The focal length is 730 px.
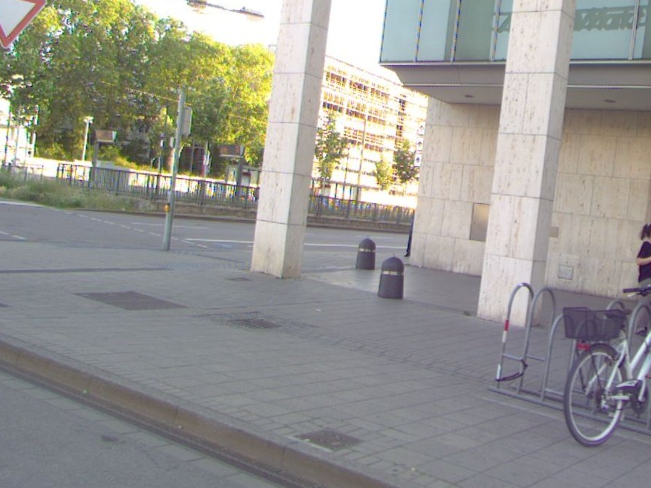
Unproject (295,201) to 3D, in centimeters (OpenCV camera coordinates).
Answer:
(-52, -77, 1403)

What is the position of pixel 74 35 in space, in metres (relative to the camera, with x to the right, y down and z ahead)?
(-25.23, -20.73, 80.82)

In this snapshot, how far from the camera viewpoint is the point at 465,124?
1825cm

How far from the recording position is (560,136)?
10.8 meters

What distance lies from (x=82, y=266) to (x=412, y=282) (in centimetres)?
646

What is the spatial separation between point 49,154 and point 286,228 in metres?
76.2

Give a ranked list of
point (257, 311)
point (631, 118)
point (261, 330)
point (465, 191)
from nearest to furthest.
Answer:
point (261, 330), point (257, 311), point (631, 118), point (465, 191)

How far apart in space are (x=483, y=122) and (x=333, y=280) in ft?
19.8

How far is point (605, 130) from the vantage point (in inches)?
628

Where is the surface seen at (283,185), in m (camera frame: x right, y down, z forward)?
(-0.74, -1.06, 14.07)

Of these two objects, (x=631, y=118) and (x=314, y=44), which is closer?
(x=314, y=44)

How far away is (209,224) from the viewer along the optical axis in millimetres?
30117

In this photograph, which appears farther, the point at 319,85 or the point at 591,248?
the point at 591,248

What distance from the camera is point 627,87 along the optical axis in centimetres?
1331

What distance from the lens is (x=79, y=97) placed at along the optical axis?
81.2 meters

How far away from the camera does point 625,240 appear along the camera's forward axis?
15.7 metres

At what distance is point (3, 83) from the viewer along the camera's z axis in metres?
32.4

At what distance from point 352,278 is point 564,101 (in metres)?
6.32

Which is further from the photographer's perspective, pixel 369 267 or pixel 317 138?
pixel 369 267

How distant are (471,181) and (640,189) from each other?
4.29 metres

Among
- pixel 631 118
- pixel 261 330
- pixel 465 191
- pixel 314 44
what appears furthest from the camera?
pixel 465 191

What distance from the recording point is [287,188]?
14.0 m

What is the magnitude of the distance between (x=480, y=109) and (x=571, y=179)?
9.86 feet
